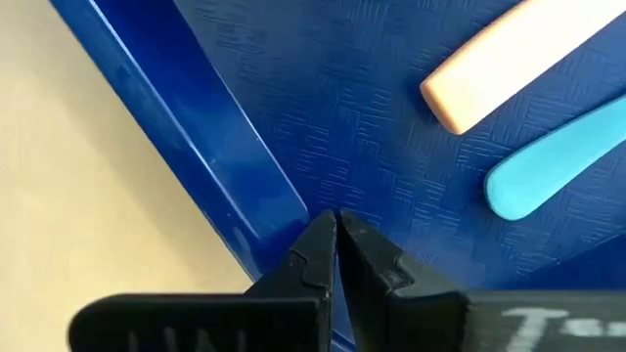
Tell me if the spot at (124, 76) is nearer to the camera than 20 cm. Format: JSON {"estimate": true}
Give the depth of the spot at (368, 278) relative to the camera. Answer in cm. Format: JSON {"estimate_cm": 6.8}
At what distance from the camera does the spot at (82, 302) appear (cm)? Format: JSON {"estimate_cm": 15.5}
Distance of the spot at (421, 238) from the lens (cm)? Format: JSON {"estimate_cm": 14.2}
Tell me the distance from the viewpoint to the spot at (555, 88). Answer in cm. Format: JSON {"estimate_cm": 12.0}
